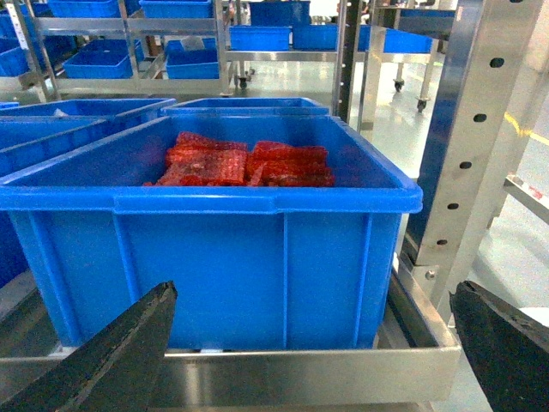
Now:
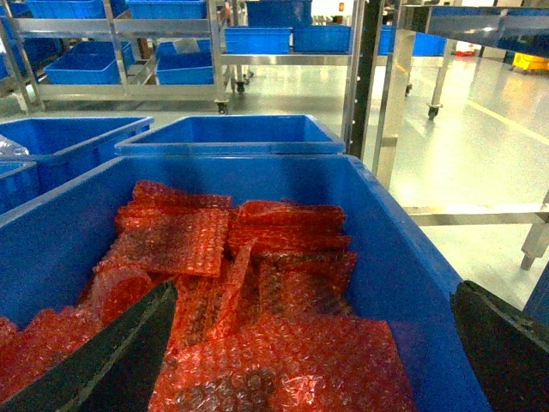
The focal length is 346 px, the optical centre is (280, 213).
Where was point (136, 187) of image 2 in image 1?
[179, 136]
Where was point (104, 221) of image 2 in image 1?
[157, 158]
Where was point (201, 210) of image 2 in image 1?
[226, 150]
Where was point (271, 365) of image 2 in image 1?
hidden
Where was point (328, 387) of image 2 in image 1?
hidden
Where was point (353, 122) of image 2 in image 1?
[340, 100]
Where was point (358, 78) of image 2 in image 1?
[343, 64]
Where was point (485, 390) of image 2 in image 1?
on the gripper
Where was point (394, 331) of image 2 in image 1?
hidden
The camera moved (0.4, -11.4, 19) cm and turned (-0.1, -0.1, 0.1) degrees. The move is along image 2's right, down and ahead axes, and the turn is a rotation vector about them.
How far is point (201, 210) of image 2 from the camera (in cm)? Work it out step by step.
Same point in image 1: (226, 150)
Lens distortion: small
Without the rotation = (226, 150) rotated by (0.1, 0.1, -0.1) degrees = (226, 149)
Disparity in y = 149 − 210 = -61 px
Pixels from centre = 149 − 213 = -64 px
Depth = (focal length × move down − pixels from centre × move ahead) / disparity = (346 × (-11.4) − (-64) × 19) / (-61) = (-3944.4 − (-1216)) / (-61) = -2728.4 / (-61) = 44.7 cm
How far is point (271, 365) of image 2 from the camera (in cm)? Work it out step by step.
Same point in image 1: hidden, so can't triangulate
Estimated depth ≈ 22.9 cm
